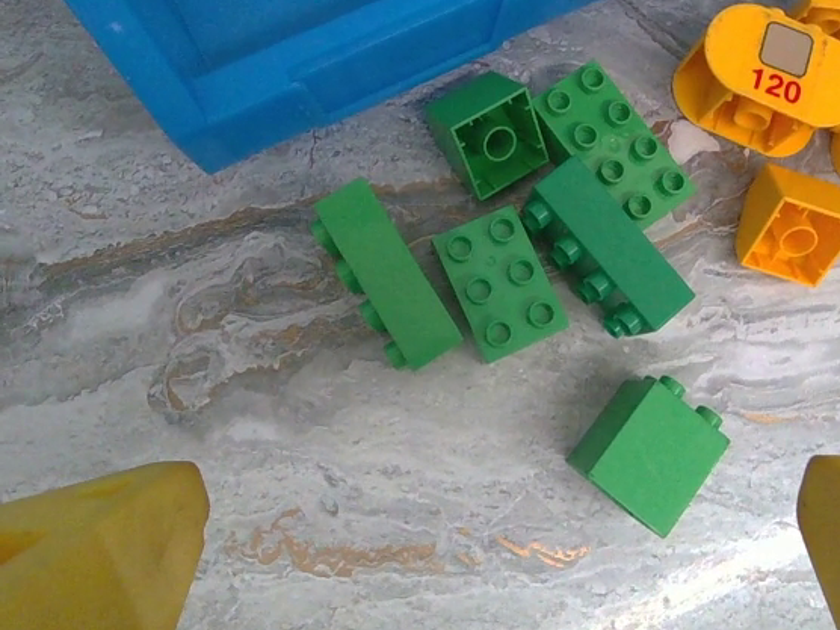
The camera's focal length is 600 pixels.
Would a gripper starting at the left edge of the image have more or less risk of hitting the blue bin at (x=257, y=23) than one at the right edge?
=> More.
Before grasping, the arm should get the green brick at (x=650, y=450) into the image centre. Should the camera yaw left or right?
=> Right.
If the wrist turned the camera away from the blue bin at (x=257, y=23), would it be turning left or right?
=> Right.
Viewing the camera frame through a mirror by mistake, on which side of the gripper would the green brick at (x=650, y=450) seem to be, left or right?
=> Left.
